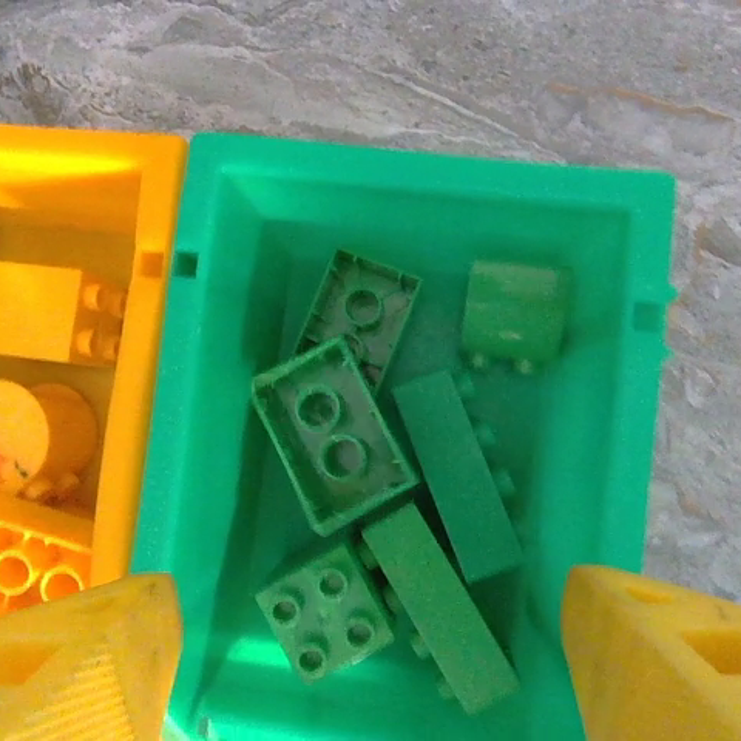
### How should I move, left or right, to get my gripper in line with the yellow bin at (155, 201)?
I'd say left.

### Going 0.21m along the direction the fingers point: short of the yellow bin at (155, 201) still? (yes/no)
no

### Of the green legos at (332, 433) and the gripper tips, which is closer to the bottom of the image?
The gripper tips are nearer the bottom of the image than the green legos at (332, 433).

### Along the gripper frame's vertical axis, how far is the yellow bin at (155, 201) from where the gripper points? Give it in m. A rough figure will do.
You'd move 0.05m up.

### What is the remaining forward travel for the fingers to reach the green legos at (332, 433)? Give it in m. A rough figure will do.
Close to 0.09m.

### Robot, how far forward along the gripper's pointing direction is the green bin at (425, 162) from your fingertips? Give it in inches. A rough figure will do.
The green bin at (425, 162): 3in.

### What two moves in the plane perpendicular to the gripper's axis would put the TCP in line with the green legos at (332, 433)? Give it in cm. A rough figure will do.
Go 1cm to the left and 2cm down.

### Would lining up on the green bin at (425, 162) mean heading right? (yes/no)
yes

